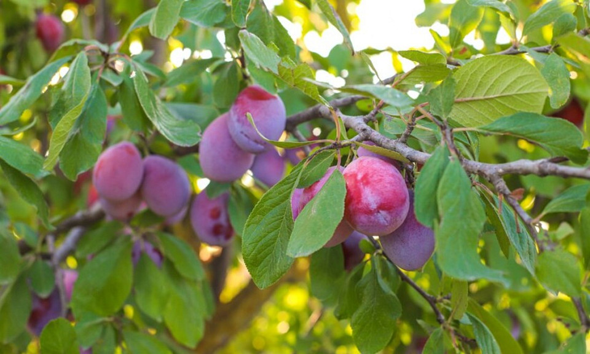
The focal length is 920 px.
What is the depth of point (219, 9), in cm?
63.4
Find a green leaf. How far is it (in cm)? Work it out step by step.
Location: (270, 232)
Endpoints: (257, 285), (300, 162)
Span in pixels = sqrt((300 - 257)**2 + (285 - 162)**2) = 130 px
True span ~ 7.6 cm
Distance = focal length * true span / span in pixels = 920 * 7.6 / 130 = 53.8 cm
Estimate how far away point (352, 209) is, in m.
0.51
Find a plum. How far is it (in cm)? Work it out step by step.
Location: (409, 242)
Endpoints: (405, 269), (413, 193)
Span in pixels = sqrt((413 - 405)**2 + (269 - 193)**2) = 76 px
True span ~ 4.4 cm
Distance = focal length * true span / span in pixels = 920 * 4.4 / 76 = 53.3 cm
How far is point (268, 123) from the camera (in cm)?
67.5
